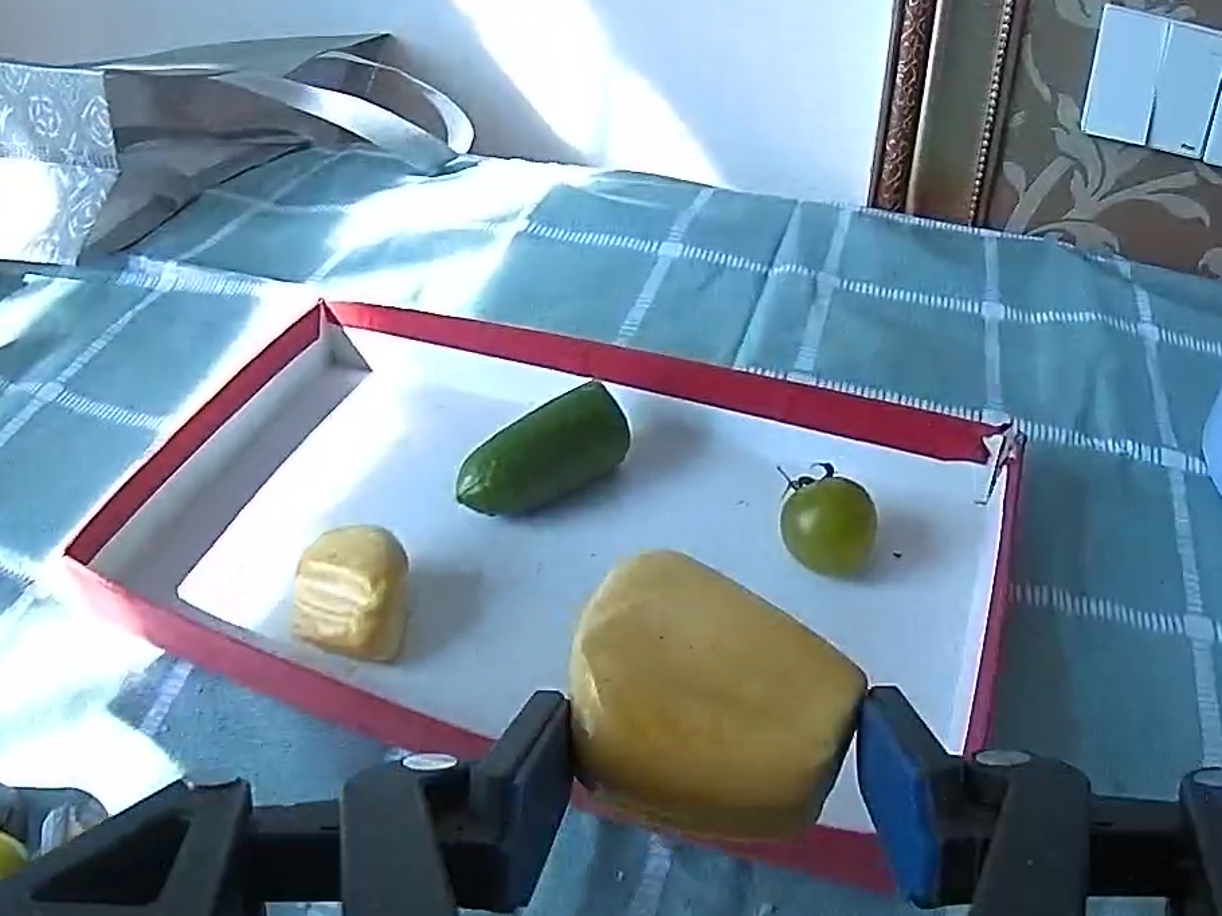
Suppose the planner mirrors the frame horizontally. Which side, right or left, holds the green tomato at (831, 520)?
Left.
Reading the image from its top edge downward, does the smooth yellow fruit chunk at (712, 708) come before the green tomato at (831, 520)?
No.
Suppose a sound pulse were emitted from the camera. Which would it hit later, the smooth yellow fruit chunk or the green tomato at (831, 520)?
The green tomato.
